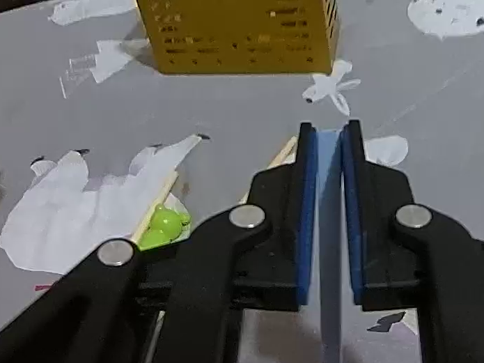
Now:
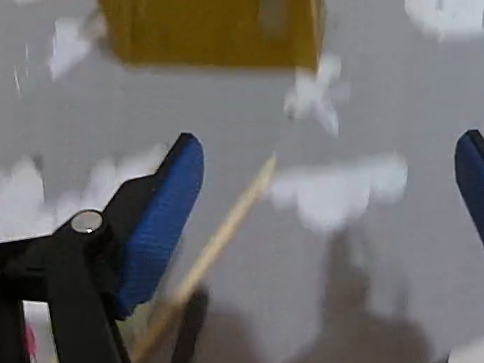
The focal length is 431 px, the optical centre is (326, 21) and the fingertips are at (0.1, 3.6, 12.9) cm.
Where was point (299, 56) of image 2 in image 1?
[315, 57]
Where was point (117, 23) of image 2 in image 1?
[154, 36]
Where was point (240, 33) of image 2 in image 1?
[263, 39]
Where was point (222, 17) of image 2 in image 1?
[247, 27]
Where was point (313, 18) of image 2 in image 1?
[326, 26]
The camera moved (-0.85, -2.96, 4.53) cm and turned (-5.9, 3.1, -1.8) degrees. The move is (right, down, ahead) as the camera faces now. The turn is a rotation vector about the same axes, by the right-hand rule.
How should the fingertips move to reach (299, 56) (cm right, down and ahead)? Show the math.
Match in image 1: (315, 57)
Lens distortion: small
With the camera's turn undone = (315, 57) rotated by (5.9, -3.1, 1.8) degrees = (291, 12)
Parallax in y = 12 − 56 = -44 px
Pixels from centre = 12 − 21 = -9 px
Depth = (focal length × move down − pixels from centre × move ahead) ÷ parallax = (431 × (-2.96) − (-9) × 4.53) ÷ (-44) = (-1275.76 − (-40.77)) ÷ (-44) = -1234.99 ÷ (-44) = 28.1 cm
Right of the camera = (x − centre x) × depth ÷ focal length = (299 − 326) × 28.1 ÷ 431 = -1.8 cm
Down from the camera = (y − centre y) × depth ÷ focal length = (56 − 21) × 28.1 ÷ 431 = 2.3 cm
Offset = (right, down, depth) − fingertips = (-1.8, 2.3, 28.1) − (0.1, 3.6, 12.9) = (-1.9, -1.3, 15.2) cm
Is that point where the fingertips would close? no
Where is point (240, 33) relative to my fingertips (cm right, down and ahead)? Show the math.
Match in image 1: (263, 39)
Lens distortion: small
With the camera's turn undone = (263, 39) rotated by (5.9, -3.1, 1.8) degrees = (239, -8)
Parallax in y = -8 − 33 = -41 px
Pixels from centre = -8 − 21 = -29 px
Depth = (focal length × move down − pixels from centre × move ahead) ÷ parallax = (431 × (-2.96) − (-29) × 4.53) ÷ (-41) = (-1275.76 − (-131.37)) ÷ (-41) = -1144.39 ÷ (-41) = 27.9 cm
Right of the camera = (x − centre x) × depth ÷ focal length = (240 − 326) × 27.9 ÷ 431 = -5.6 cm
Down from the camera = (y − centre y) × depth ÷ focal length = (33 − 21) × 27.9 ÷ 431 = 0.8 cm
Offset = (right, down, depth) − fingertips = (-5.6, 0.8, 27.9) − (0.1, 3.6, 12.9) = (-5.7, -2.8, 15.0) cm
Is that point where the fingertips would close? no
